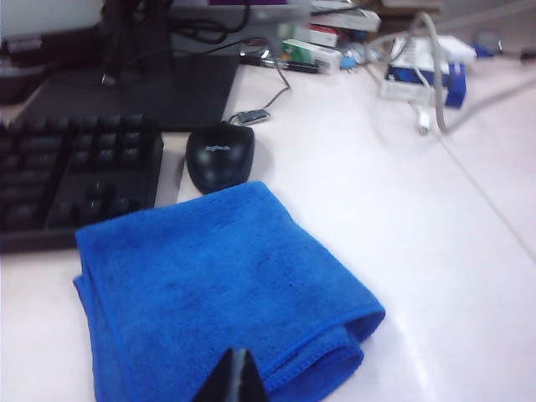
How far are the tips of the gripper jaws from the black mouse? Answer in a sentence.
That's about 23.7 cm.

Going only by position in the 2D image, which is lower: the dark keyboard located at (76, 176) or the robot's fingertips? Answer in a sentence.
The robot's fingertips are lower in the 2D image.

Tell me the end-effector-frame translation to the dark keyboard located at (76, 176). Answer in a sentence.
Move the gripper 14.7 cm to the left, 4.7 cm down and 20.4 cm forward.

